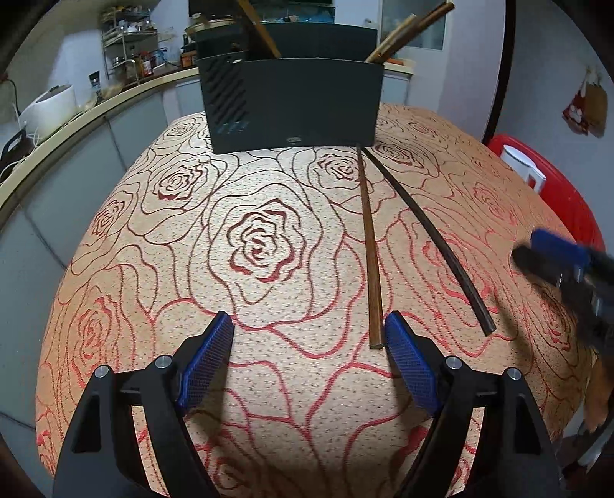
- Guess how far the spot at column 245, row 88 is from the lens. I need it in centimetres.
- 20.6 cm
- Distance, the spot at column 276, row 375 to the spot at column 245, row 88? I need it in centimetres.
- 26.7 cm
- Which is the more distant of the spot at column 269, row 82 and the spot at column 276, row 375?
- The spot at column 269, row 82
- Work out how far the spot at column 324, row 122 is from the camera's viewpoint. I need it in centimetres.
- 25.0 cm
